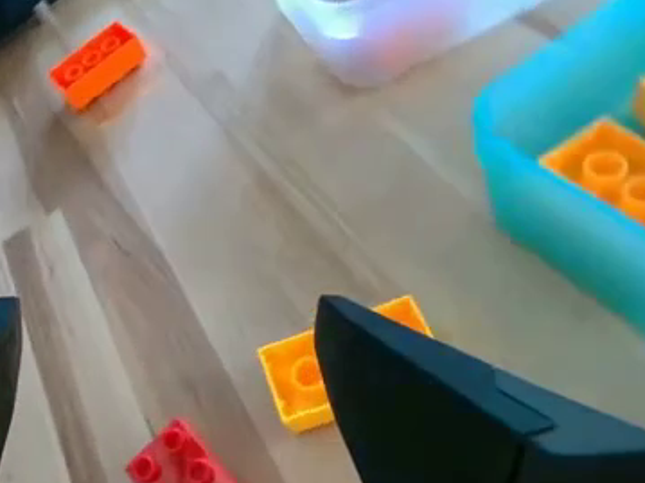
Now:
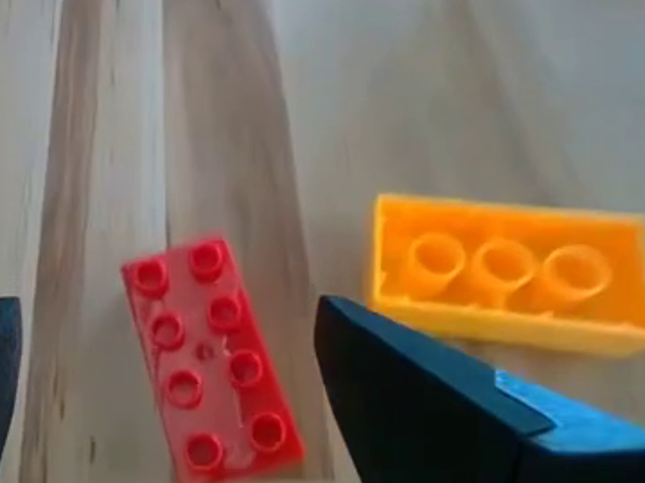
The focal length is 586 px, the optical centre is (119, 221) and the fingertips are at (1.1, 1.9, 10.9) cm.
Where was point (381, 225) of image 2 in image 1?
[268, 368]
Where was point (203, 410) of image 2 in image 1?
out of view
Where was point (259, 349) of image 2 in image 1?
out of view
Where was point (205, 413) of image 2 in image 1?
out of view
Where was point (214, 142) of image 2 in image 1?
[153, 347]
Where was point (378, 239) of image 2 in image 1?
[269, 379]
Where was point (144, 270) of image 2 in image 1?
[139, 466]
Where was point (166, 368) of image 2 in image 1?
out of view
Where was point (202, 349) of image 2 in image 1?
out of view
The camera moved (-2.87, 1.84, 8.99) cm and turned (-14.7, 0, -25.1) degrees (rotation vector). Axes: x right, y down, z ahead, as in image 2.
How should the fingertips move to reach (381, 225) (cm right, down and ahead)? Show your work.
In image 1: (268, 368)
Lens distortion: small
With the camera's turn undone = (268, 368) rotated by (14.7, 0, 25.1) degrees = (220, 266)
Shift in x = 220 - 381 = -161 px
Pixels from centre = 220 - 119 = 101 px
Depth = (focal length * move right - pixels from centre * move ahead) / shift = (586 * (-2.87) - 101 * 8.99) / (-161) = (-1681.82 - 907.99) / (-161) = -2589.81 / (-161) = 16.1 cm
Right of the camera = (x - centre x) * depth / focal length = (381 - 119) * 16.1 / 586 = 7.2 cm
Down from the camera = (y - centre y) * depth / focal length = (225 - 221) * 16.1 / 586 = 0.1 cm
Offset = (right, down, depth) - fingertips = (7.2, 0.1, 16.1) - (1.1, 1.9, 10.9) = (6.1, -1.8, 5.2) cm
Would the fingertips close on that exact spot? no
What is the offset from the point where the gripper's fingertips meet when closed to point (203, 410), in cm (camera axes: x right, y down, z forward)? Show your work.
In image 1: out of view, so can't triangulate
Depth by eye ≈ 14.8 cm
Right of the camera = (x - centre x) * depth / focal length = (203 - 119) * 14.8 / 586 = 2.1 cm
Down from the camera = (y - centre y) * depth / focal length = (410 - 221) * 14.8 / 586 = 4.8 cm
Offset = (right, down, depth) - fingertips = (2.1, 4.8, 14.8) - (1.1, 1.9, 10.9) = (1.0, 2.9, 3.9) cm
Would the fingertips close on that exact spot? no
